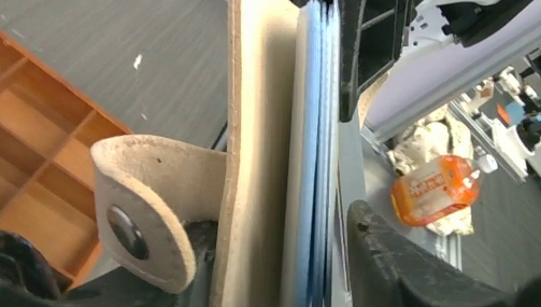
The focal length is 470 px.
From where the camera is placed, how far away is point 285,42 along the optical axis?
108mm

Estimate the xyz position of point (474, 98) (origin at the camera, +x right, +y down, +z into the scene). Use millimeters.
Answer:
(632, -170, 1397)

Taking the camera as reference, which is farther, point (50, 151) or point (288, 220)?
point (50, 151)

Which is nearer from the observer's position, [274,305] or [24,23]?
[274,305]

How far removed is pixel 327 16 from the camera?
10.6 centimetres

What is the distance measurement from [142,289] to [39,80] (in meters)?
0.493

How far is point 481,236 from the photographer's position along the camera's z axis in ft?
10.009

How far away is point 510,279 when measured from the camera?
9.959 feet

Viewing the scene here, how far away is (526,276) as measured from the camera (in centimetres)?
323.8

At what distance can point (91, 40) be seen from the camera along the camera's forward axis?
618mm

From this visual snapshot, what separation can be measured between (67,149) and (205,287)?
47.3 centimetres

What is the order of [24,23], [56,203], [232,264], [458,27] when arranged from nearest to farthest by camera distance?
1. [232,264]
2. [56,203]
3. [458,27]
4. [24,23]

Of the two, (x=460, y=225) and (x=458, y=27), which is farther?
(x=460, y=225)

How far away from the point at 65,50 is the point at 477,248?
2917 millimetres

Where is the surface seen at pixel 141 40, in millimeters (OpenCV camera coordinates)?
(-185, -163, 679)

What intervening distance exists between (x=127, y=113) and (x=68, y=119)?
8.4 cm

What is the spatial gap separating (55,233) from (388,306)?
0.458 metres

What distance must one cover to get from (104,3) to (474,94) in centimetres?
112.6

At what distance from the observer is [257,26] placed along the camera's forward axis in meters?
0.098

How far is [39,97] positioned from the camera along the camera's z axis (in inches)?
20.49

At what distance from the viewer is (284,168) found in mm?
106

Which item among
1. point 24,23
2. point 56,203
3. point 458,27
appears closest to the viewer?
point 56,203

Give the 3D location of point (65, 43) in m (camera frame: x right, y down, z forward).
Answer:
(-0.255, -0.137, 0.589)
